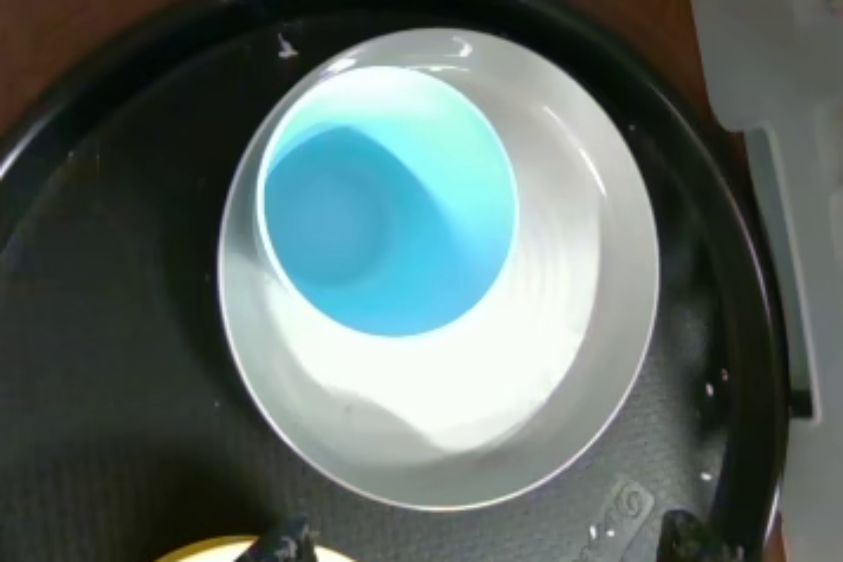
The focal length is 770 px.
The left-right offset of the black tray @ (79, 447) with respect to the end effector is 5.5 inches to the left.
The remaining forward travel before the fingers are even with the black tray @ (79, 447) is 5.4 inches.
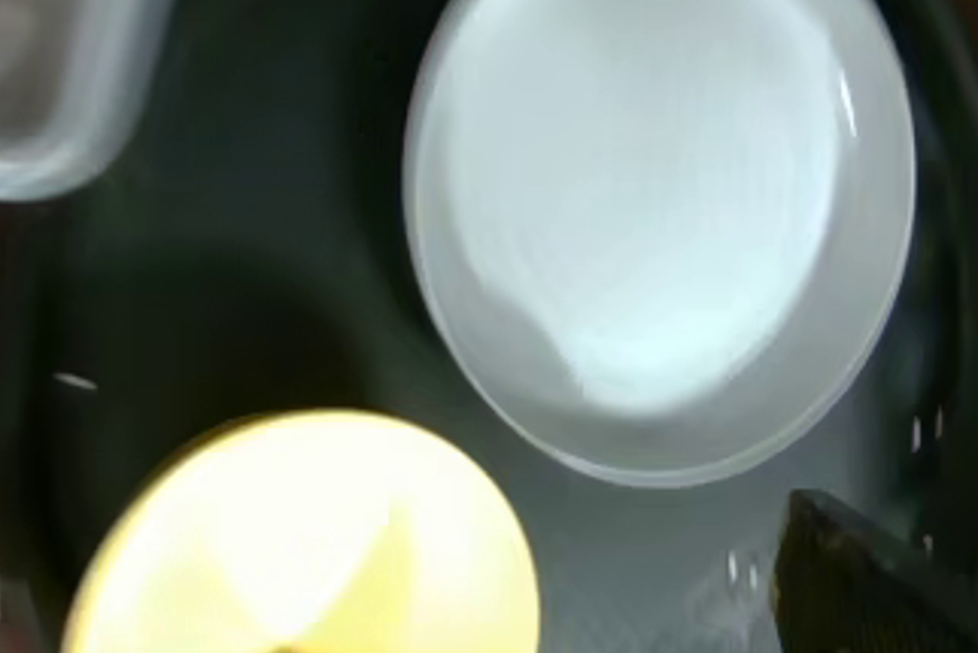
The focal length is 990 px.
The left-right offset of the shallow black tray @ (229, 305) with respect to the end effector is 1.8 inches to the left.
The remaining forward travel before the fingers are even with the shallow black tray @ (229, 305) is 6.7 inches.
